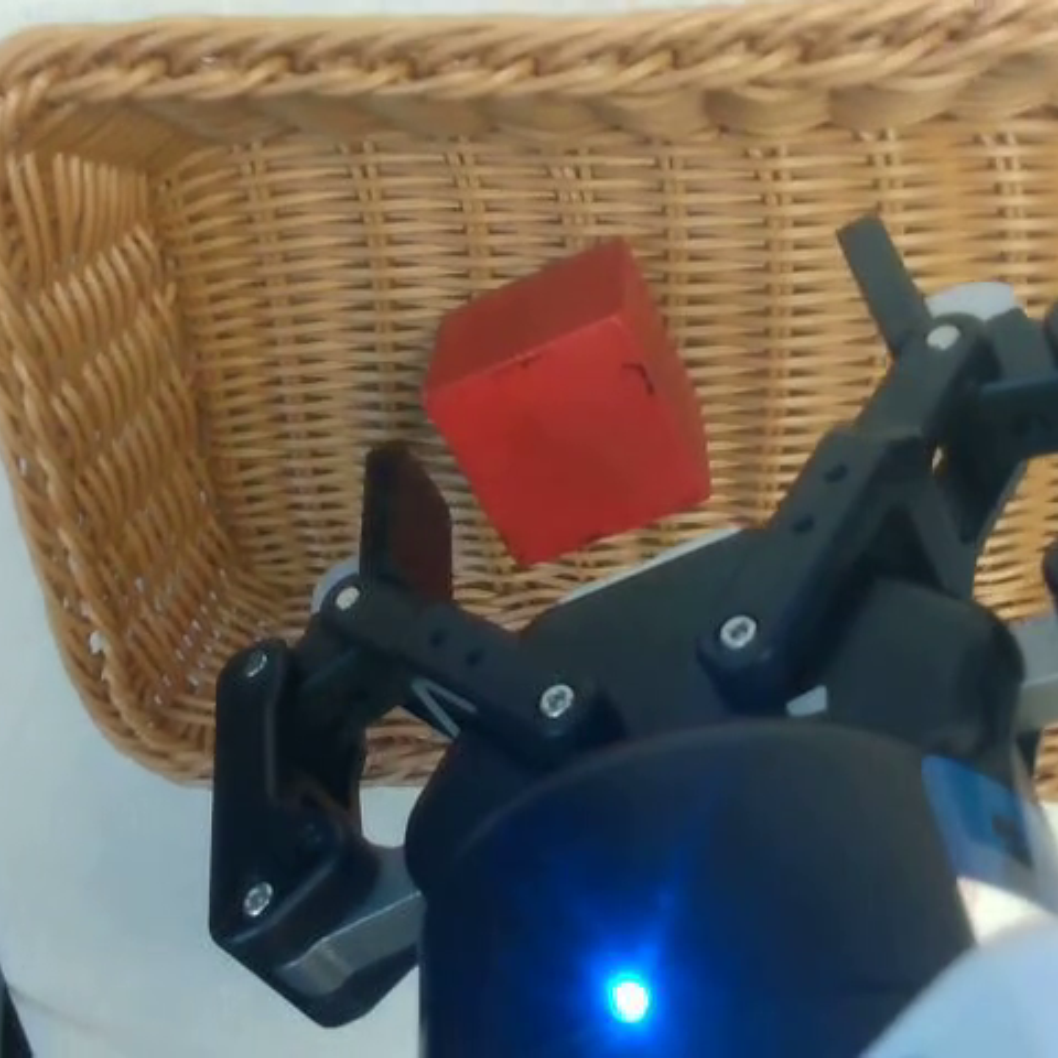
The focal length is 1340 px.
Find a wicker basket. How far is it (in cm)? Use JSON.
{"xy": [221, 221], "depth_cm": 33.2}
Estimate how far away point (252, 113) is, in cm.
29.0
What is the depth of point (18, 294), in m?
0.297
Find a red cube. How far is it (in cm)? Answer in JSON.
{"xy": [558, 395], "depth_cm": 28.9}
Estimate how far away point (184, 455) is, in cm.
36.1
